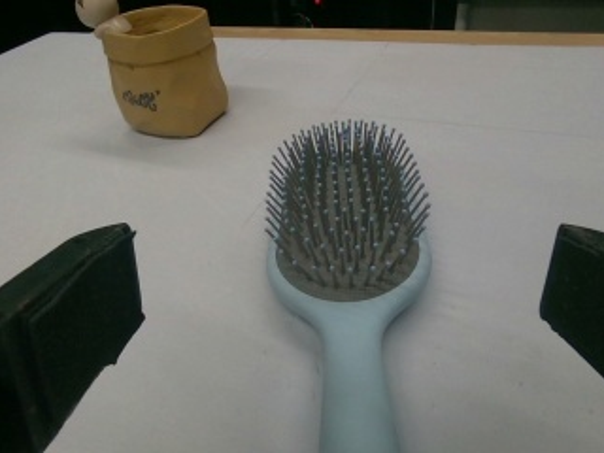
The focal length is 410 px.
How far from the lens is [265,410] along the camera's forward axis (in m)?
0.149

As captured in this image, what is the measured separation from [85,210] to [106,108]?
15.8 cm

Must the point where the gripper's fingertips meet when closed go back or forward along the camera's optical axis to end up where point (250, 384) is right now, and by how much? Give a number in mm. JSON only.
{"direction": "forward", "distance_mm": 45}

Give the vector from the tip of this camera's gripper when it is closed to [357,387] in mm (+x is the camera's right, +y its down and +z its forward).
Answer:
(8, 45, 18)

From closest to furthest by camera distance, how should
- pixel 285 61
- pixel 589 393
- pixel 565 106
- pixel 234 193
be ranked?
pixel 589 393, pixel 234 193, pixel 565 106, pixel 285 61

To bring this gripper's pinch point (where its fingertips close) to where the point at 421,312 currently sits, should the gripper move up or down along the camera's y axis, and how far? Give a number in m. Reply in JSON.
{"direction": "down", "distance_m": 0.029}

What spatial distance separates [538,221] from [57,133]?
366 mm

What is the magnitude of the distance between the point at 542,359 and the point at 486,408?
3.0cm

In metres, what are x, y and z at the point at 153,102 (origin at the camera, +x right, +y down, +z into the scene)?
(-0.105, -0.088, 0.291)

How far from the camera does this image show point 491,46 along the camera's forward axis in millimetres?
372

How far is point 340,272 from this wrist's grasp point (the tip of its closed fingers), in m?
0.049

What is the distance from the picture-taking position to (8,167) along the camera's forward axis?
1.029 ft

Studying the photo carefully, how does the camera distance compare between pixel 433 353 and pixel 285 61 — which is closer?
pixel 433 353

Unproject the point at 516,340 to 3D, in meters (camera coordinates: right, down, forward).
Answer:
(0.082, 0.044, 0.156)

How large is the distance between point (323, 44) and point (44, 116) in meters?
0.283

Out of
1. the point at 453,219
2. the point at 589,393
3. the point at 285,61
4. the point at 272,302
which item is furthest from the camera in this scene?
the point at 285,61

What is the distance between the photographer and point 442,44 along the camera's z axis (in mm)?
391

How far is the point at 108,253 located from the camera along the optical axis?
74 millimetres

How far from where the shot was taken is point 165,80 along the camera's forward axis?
0.919 feet

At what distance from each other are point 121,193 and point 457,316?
0.214 metres

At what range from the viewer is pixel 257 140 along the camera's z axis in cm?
29.6

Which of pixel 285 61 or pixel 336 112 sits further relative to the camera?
pixel 285 61

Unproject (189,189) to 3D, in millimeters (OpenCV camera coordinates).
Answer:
(-71, -23, 261)

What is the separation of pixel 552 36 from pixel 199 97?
0.353 metres

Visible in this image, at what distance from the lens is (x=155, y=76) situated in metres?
0.278

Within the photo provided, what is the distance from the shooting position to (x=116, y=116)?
0.360 metres

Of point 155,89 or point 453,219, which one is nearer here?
point 453,219
